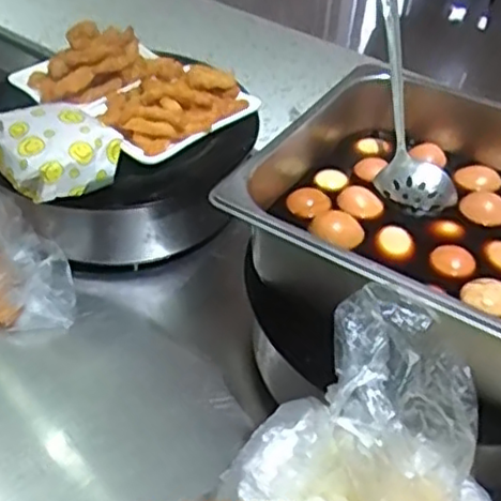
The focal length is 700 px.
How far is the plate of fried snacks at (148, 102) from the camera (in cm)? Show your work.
Edge pixels: (8, 78), (259, 105)
Real size ≈ 27.9 cm
Apparent size = √((259 - 8)² + (105 - 78)²) = 252 px
Depth = focal length × real size / apparent size = 700 × 27.9 / 252 = 77.5 cm
